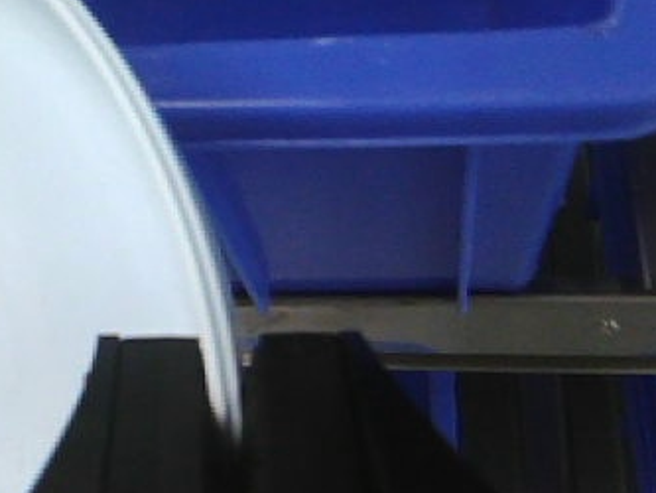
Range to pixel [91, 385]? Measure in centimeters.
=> Pixel [91, 385] sits about 9.8 cm away.
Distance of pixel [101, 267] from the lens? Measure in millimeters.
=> Roughly 131 mm.
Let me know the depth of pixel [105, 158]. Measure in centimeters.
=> The depth is 12.9 cm.
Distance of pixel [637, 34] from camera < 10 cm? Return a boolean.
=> False
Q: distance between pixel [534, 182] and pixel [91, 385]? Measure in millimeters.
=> approx 194 mm
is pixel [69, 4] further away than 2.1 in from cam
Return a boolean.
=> True
